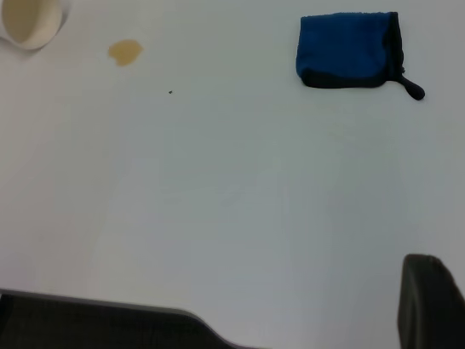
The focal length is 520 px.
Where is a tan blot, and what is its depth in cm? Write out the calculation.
Location: (125, 52)
Edges: (114, 60), (136, 40)
Size in the image = sqrt((136 - 114)^2 + (60 - 40)^2) = 30 px
Actual size: about 3.7 cm
Depth = focal length * actual size / size in the image = 520 * 3.7 / 30 = 64.1 cm
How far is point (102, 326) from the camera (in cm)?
46.1
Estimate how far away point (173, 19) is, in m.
0.667
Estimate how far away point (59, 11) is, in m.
0.648
